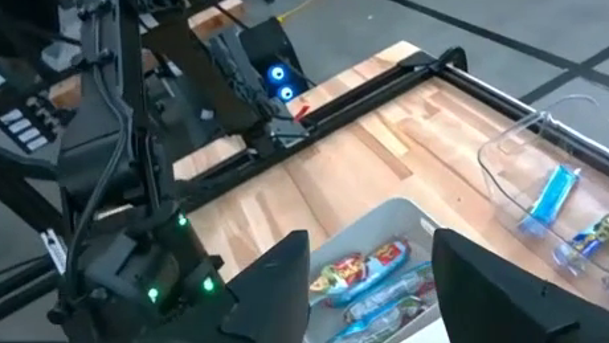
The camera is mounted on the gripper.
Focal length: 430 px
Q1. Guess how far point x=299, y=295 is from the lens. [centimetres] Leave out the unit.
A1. 8.9

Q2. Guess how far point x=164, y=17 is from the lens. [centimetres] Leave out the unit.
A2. 50.1

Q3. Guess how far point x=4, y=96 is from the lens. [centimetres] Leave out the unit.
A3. 168.3

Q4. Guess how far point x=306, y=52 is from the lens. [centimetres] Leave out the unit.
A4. 312.1

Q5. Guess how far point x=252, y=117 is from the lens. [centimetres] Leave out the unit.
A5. 74.2

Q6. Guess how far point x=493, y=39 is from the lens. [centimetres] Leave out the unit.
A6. 241.0

